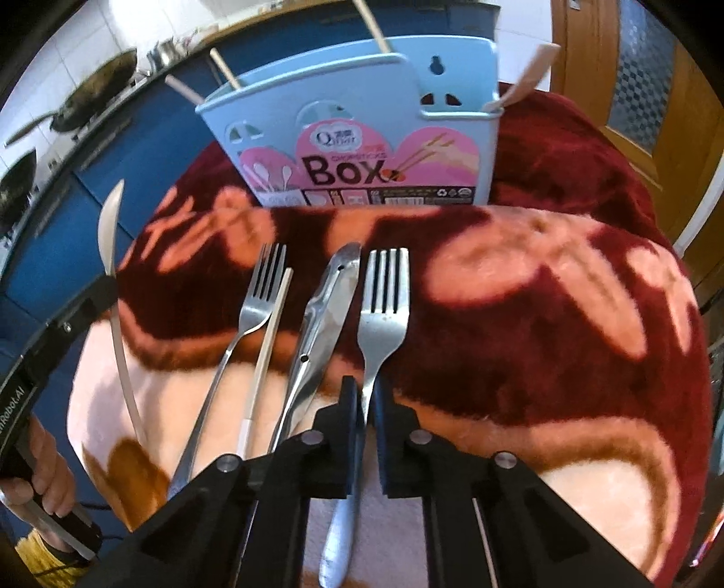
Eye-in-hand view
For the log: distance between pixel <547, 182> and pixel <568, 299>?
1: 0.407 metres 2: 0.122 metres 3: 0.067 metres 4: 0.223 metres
2
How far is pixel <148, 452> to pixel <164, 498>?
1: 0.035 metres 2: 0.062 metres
1
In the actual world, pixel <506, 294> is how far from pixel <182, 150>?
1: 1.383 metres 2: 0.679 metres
2
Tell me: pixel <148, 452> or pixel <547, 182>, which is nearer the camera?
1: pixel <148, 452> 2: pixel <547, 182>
1
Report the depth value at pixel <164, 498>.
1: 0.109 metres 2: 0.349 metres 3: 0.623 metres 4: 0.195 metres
1
